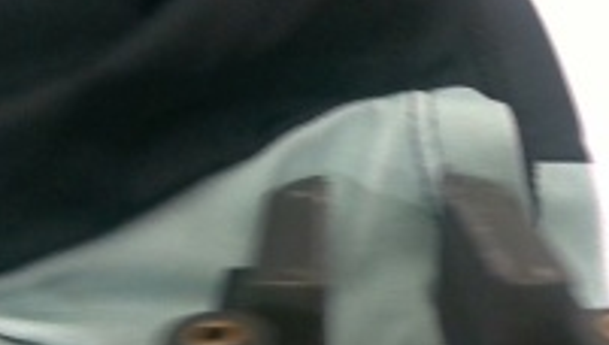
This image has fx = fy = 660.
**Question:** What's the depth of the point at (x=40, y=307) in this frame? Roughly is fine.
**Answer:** It's 13 cm away.

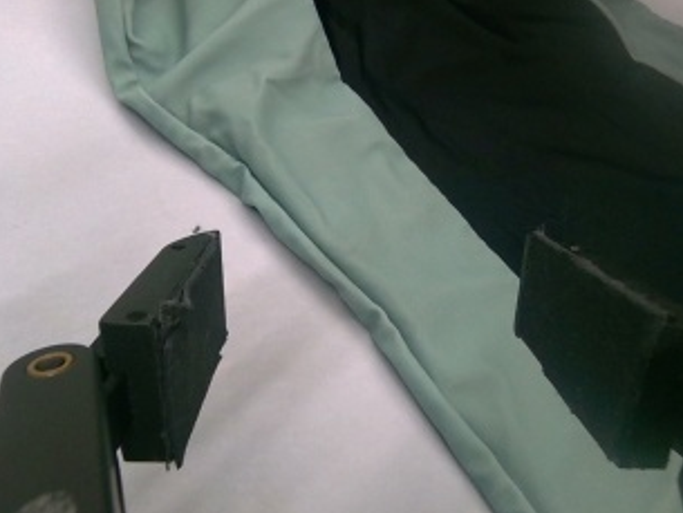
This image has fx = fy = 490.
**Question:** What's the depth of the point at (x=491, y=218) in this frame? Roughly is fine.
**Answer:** It's 19 cm away.

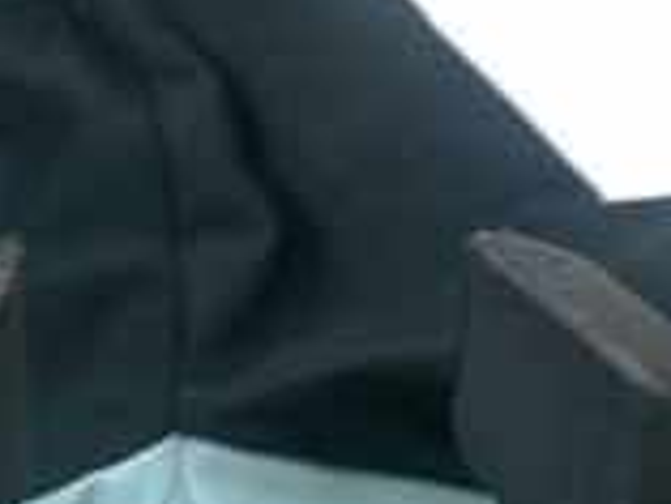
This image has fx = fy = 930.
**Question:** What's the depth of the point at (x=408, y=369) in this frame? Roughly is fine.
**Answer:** It's 14 cm away.

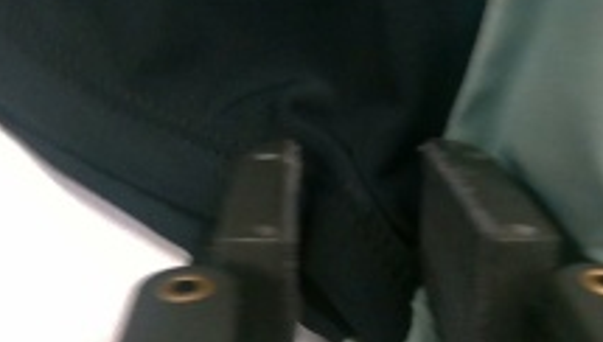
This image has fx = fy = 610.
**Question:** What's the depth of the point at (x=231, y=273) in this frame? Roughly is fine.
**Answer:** It's 7 cm away.

